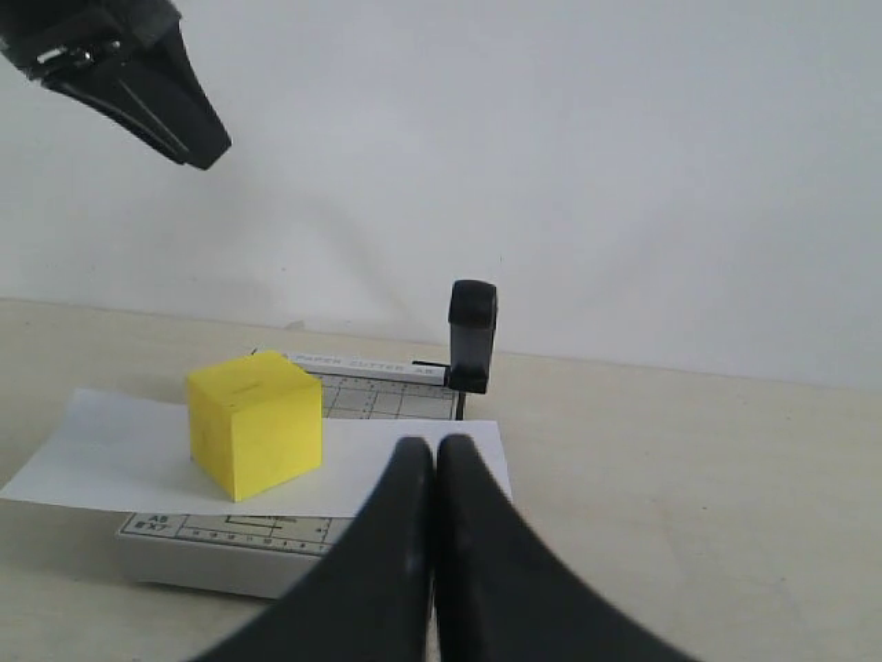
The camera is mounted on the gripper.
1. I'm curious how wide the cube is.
89 mm
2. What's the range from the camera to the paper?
446 mm
